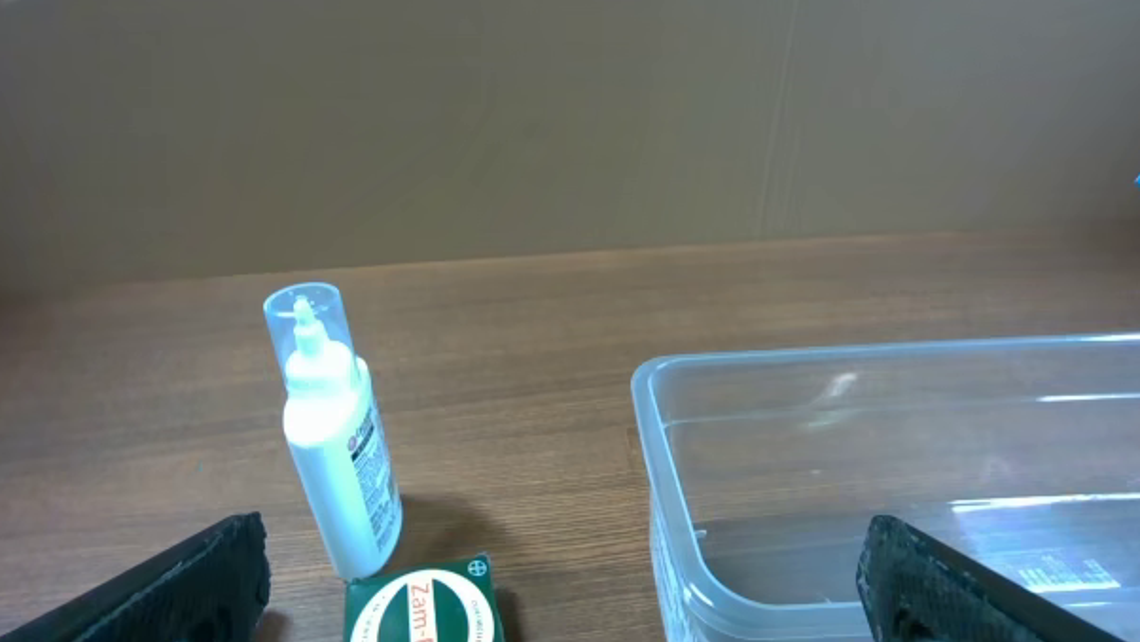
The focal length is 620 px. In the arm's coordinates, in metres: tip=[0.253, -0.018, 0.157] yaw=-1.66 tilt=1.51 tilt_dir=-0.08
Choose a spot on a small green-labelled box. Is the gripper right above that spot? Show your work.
Small green-labelled box: at (421, 618)
Going straight down, the gripper lands: below the image
Gap right in the image ≈ -0.061 m
Gap up in the image ≈ 0.087 m
Image right, in the arm's axes = (cos(yaw), sin(yaw)) = (cos(-1.66), sin(-1.66)) = (-0.089, -0.996)
Image up, in the arm's axes = (-sin(yaw), cos(yaw)) = (0.996, -0.089)
Move = gap right · image right + gap up · image up = -0.061 · (-0.089, -0.996) + 0.087 · (0.996, -0.089) = (0.092, 0.053) m
New position = tip + move = (0.253, -0.018) + (0.092, 0.053) = (0.345, 0.035) m
Distance to move = √(0.092² + 0.053²) = 0.106 m
Lined up (within 0.02 m)? 0.106 ≥ 0.02, so no
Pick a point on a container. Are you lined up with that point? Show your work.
Container: at (993, 440)
Going straight down, the gripper lands: below the image
Gap right in the image ≈ 0.208 m
Gap up in the image ≈ 0.172 m
Image right, in the arm's axes = (cos(yaw), sin(yaw)) = (cos(-1.66), sin(-1.66)) = (-0.089, -0.996)
Image up, in the arm's axes = (-sin(yaw), cos(yaw)) = (0.996, -0.089)
Move = gap right · image right + gap up · image up = 0.208 · (-0.089, -0.996) + 0.172 · (0.996, -0.089) = (0.153, -0.222) m
New position = tip + move = (0.253, -0.018) + (0.153, -0.222) = (0.406, -0.240) m
Distance to move = √(0.153² + (-0.222)²) = 0.270 m
Lined up (within 0.02 m)? 0.270 ≥ 0.02, so no
